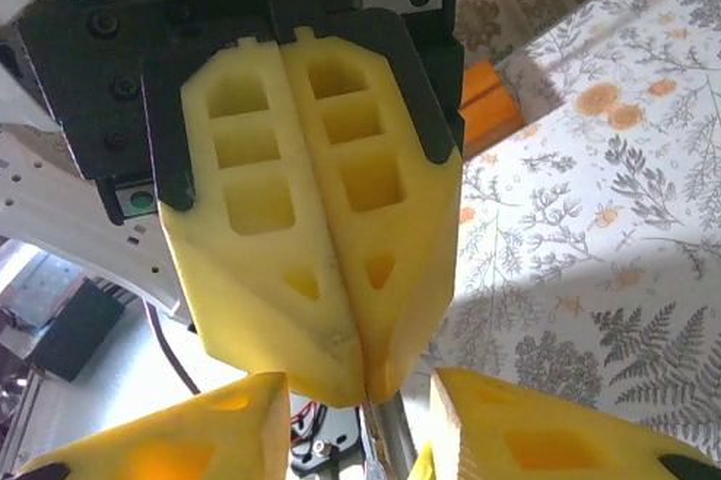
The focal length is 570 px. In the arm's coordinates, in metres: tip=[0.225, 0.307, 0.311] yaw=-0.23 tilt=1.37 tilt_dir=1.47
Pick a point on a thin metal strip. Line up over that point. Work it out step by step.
Thin metal strip: pixel (374, 458)
Going straight down, the gripper lands at: (360, 396)
Error right in the picture ≈ -0.004 m
Error up in the picture ≈ -0.007 m
Picture right, in the arm's axes = (cos(yaw), sin(yaw)) = (cos(-0.23), sin(-0.23)) = (0.974, -0.228)
Picture up, in the arm's axes = (-sin(yaw), cos(yaw)) = (0.228, 0.974)
Move = error right · picture right + error up · picture up = -0.004 · (0.974, -0.228) + (-0.007) · (0.228, 0.974) = (-0.005, -0.006) m
Target = tip + move = (0.225, 0.307) + (-0.005, -0.006) = (0.220, 0.301) m
Distance to move = √((-0.005)² + (-0.006)²) = 0.008 m
Lined up to begin with (within 0.02 m)? 0.008 < 0.02, so yes
